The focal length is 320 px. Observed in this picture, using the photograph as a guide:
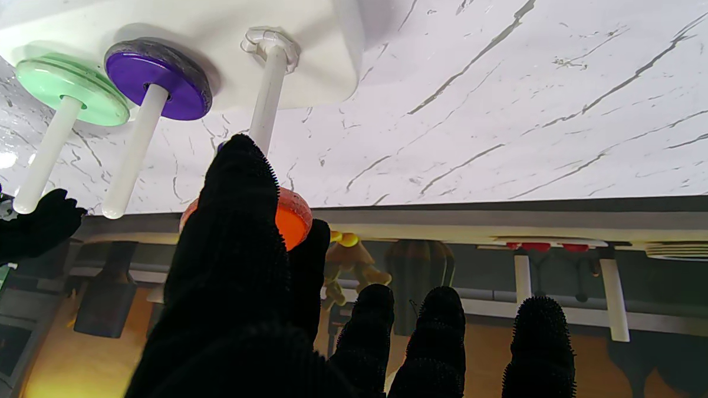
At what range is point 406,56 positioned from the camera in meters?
0.197

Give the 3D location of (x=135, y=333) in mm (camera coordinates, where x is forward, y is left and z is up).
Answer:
(786, 551, -340)

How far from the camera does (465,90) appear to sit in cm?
21.7

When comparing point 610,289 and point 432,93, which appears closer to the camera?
point 432,93

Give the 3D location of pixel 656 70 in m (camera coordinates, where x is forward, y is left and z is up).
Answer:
(0.182, -0.169, 0.072)

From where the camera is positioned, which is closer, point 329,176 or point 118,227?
point 329,176

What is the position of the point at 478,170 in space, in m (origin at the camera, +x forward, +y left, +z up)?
(0.308, -0.118, 0.027)

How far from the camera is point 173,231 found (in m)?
0.845

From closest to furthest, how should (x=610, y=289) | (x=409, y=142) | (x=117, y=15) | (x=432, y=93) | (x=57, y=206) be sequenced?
(x=117, y=15)
(x=432, y=93)
(x=409, y=142)
(x=57, y=206)
(x=610, y=289)

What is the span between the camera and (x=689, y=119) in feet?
0.695

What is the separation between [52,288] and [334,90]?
1.262 m

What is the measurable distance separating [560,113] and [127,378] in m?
0.998

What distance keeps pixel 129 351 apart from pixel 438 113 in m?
0.929

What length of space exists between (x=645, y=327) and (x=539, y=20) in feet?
1.815

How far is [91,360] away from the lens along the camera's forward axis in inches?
31.56

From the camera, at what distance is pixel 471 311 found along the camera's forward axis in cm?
56.6

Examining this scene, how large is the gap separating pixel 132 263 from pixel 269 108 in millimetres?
954

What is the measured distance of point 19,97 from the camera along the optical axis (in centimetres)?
29.7

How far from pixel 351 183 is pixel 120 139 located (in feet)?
0.862

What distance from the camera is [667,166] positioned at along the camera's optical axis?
0.260 metres

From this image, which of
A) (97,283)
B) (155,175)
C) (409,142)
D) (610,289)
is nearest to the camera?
(409,142)

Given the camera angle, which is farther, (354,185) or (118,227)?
(118,227)

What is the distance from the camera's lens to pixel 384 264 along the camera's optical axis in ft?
2.129
